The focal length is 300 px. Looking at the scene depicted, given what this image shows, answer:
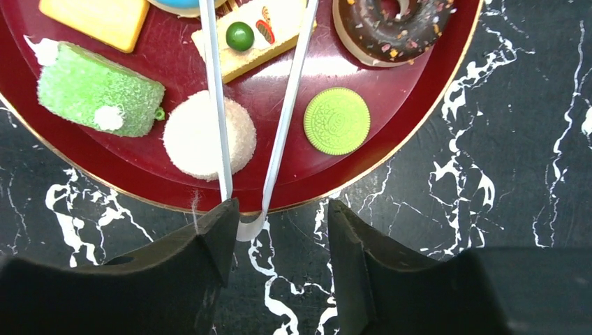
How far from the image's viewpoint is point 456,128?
21.7cm

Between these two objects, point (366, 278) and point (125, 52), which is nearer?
point (366, 278)

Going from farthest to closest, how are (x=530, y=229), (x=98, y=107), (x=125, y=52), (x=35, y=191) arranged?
(x=530, y=229)
(x=35, y=191)
(x=125, y=52)
(x=98, y=107)

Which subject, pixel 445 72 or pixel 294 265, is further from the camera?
pixel 294 265

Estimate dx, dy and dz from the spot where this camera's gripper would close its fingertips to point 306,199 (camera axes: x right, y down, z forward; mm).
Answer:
(14, 1, 45)

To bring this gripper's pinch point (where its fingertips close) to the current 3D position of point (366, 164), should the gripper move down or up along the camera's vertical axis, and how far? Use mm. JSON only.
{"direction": "up", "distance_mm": 22}

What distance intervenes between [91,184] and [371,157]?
0.642ft

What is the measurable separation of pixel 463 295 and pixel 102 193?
0.783 ft

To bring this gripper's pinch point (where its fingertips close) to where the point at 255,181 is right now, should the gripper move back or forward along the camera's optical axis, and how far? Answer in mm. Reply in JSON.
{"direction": "forward", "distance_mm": 63}

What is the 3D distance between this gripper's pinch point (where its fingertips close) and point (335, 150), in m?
0.072

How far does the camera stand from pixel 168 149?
17.9cm

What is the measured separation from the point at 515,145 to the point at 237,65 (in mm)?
206

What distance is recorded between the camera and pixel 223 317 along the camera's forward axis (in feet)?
0.787

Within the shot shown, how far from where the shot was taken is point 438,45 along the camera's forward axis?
19.5cm

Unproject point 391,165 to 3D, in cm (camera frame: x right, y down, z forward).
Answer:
(6.9, -0.4, 22.1)

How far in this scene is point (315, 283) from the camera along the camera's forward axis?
0.780 ft

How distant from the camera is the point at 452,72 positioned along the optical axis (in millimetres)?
182

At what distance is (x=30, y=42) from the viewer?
0.614 ft

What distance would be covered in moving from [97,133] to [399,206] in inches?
8.59

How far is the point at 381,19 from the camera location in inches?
6.69

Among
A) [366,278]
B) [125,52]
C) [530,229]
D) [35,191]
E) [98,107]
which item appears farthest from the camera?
[530,229]

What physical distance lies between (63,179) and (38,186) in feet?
0.063

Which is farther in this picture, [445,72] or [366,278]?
[445,72]

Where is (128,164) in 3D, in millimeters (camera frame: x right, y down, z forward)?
(-113, -4, 203)

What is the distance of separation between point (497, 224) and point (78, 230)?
0.317 metres

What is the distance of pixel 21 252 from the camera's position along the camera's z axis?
0.220 meters

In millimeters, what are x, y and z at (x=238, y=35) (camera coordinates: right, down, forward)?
(-30, -69, 155)
